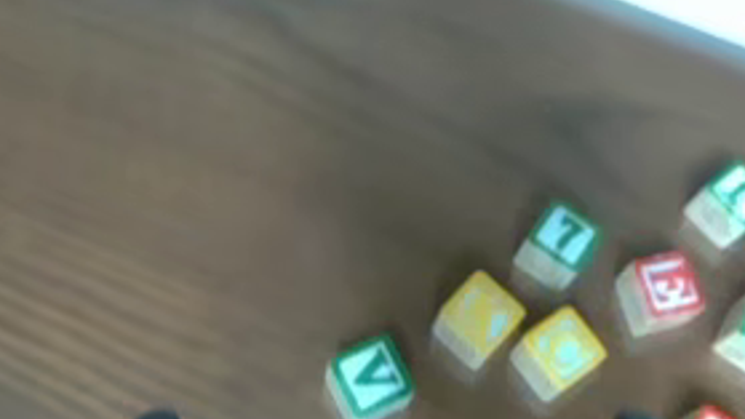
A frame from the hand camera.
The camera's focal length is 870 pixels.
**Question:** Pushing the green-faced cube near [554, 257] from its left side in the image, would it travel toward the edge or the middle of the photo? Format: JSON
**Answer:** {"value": "the edge"}

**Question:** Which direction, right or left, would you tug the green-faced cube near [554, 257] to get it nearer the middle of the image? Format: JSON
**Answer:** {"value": "left"}

